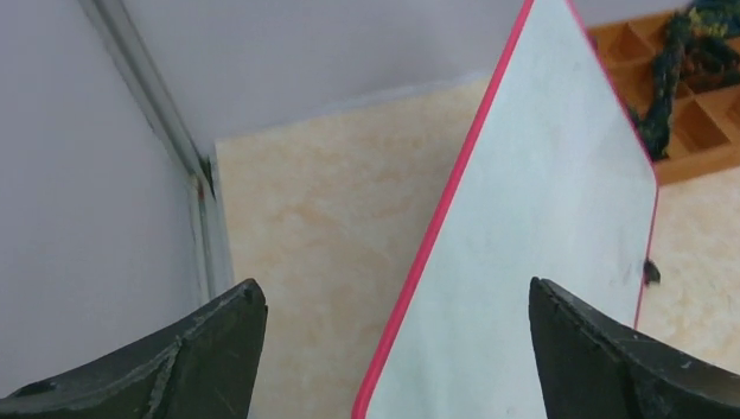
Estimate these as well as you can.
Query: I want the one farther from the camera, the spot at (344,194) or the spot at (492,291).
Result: the spot at (344,194)
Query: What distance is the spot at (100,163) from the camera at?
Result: 442 millimetres
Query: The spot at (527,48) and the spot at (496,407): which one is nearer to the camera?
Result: the spot at (496,407)
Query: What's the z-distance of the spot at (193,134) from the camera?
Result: 701 millimetres
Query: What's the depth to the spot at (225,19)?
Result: 591 millimetres
